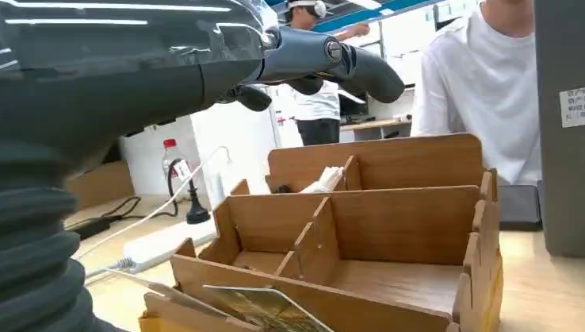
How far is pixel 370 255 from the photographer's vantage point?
22.2cm

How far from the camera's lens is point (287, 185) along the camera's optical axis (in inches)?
11.27

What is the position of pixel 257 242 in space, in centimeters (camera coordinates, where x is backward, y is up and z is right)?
(-26.4, -5.9, -2.7)

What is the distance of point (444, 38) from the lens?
0.68m

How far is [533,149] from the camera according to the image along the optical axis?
0.68 meters

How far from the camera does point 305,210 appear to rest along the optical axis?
236 millimetres

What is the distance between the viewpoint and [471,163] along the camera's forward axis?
8.20 inches

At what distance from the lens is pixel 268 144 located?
0.59 meters

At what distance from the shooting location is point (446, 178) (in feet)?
0.72

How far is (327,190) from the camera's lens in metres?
0.24

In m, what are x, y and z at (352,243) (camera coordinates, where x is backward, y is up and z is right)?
(-0.226, -0.052, 0.040)
